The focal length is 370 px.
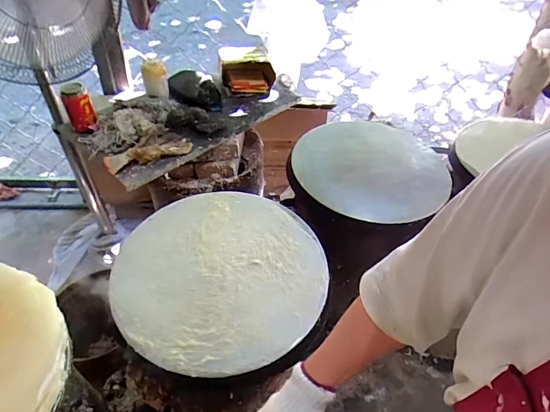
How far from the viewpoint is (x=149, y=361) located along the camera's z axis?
58.2 centimetres

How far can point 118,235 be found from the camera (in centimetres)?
170.5

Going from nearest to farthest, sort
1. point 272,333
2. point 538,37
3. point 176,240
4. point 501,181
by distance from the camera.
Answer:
point 501,181
point 272,333
point 176,240
point 538,37

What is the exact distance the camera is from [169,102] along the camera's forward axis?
1.049 metres

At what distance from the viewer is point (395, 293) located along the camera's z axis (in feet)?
1.419

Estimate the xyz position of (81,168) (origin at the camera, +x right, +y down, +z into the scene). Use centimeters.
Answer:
(-73.0, -14.0, 141.3)

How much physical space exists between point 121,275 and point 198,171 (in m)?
0.437

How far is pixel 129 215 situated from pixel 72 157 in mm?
711

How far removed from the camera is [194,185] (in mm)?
1025

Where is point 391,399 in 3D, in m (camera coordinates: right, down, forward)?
(0.413, 0.686, 1.328)

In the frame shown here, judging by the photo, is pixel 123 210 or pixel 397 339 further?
pixel 123 210

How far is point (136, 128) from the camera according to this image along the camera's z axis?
0.958 metres

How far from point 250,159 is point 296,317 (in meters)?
0.624

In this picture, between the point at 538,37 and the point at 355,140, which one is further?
the point at 538,37

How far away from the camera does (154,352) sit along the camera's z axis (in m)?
0.588

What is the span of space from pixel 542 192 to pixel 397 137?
34.98 inches

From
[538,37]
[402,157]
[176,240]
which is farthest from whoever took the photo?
[538,37]

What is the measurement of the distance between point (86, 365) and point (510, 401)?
1.061 m

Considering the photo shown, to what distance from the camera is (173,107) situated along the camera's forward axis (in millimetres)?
1036

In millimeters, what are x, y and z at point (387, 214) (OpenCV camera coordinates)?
(258, 19, 859)

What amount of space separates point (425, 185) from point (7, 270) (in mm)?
907

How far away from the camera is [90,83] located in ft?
5.231

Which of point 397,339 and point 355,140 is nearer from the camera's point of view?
point 397,339
